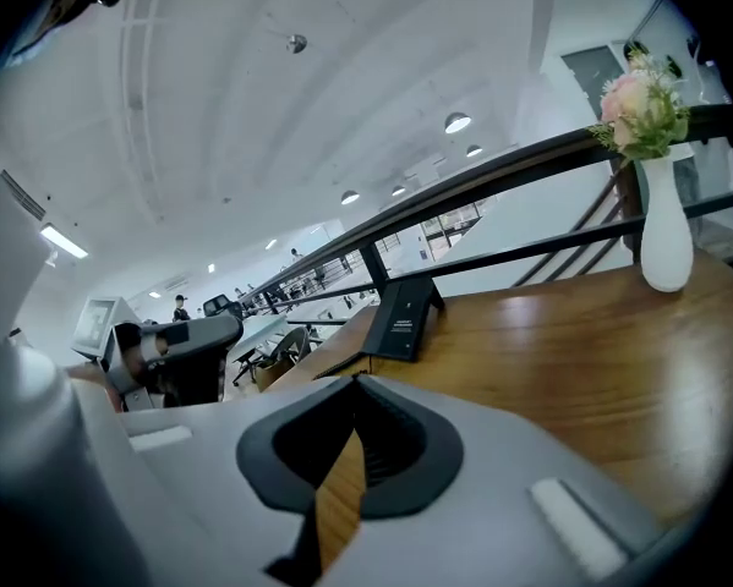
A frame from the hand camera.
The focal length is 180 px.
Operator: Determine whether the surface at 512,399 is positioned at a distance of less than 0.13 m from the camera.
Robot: No
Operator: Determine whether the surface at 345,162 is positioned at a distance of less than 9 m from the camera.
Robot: Yes
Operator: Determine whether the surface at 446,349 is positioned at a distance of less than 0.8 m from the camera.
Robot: Yes
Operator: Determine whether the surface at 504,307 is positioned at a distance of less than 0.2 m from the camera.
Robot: No
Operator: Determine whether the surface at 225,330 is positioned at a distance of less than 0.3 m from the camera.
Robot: Yes
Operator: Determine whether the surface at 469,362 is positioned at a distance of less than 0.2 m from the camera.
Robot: No
